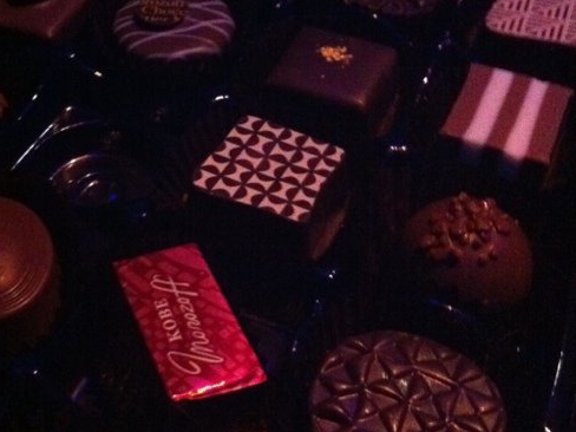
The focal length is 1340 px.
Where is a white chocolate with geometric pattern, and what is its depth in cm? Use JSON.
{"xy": [270, 169], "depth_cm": 27.9}
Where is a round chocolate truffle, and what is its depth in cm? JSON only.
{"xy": [404, 404], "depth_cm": 25.0}
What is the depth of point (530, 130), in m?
0.29
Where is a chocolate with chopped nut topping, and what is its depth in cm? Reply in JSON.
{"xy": [471, 250], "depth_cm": 26.9}
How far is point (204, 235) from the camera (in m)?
0.28
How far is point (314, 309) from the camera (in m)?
0.25
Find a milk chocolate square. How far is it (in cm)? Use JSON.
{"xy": [335, 82], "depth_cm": 29.9}
